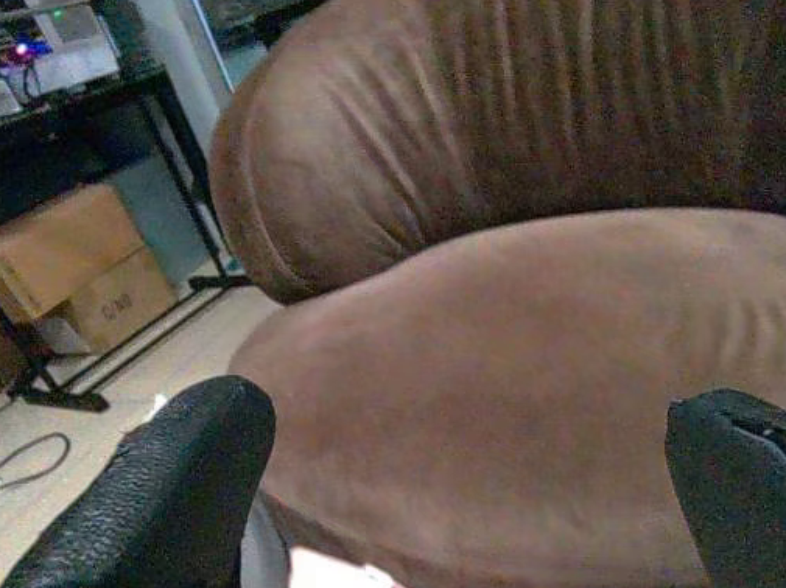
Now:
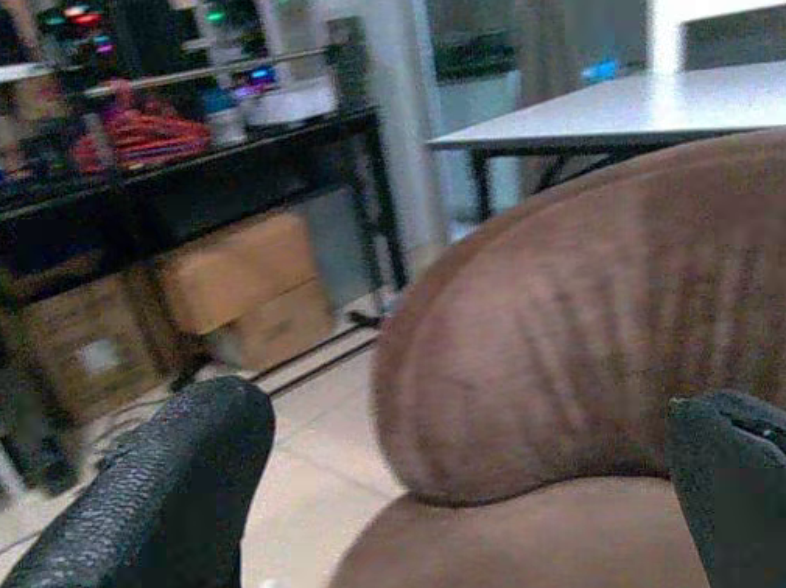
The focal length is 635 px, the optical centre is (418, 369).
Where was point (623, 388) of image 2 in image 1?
[441, 146]
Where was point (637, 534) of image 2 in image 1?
[482, 248]
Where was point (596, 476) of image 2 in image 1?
[441, 239]
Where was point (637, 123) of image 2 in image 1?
out of view
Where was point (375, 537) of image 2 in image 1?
[255, 333]
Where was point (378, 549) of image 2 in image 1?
[260, 335]
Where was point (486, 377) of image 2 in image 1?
[318, 156]
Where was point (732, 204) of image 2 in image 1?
out of view
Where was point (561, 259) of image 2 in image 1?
[357, 41]
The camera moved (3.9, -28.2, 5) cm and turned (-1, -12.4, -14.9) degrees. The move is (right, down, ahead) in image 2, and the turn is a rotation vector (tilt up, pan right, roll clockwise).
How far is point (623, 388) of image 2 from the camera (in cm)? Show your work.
Same point in image 1: (441, 146)
Lens distortion: small
Without the rotation = (441, 146) rotated by (1, 12.4, 14.9) degrees = (643, 156)
Shift in y = 156 - 388 = -232 px
Pixels from centre = 156 - 369 = -213 px
Depth = (focal length * move down - pixels from centre * move ahead) / shift = (635 * (-28.2) - (-213) * 5) / (-232) = (-17907 - (-1065)) / (-232) = -16842 / (-232) = 72.6 cm
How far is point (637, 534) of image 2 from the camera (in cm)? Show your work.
Same point in image 1: (482, 248)
Lens distortion: small
Without the rotation = (482, 248) rotated by (1, 12.4, 14.9) degrees = (658, 270)
Shift in y = 270 - 534 = -264 px
Pixels from centre = 270 - 369 = -99 px
Depth = (focal length * move down - pixels from centre * move ahead) / shift = (635 * (-28.2) - (-99) * 5) / (-264) = (-17907 - (-495)) / (-264) = -17412 / (-264) = 66.0 cm
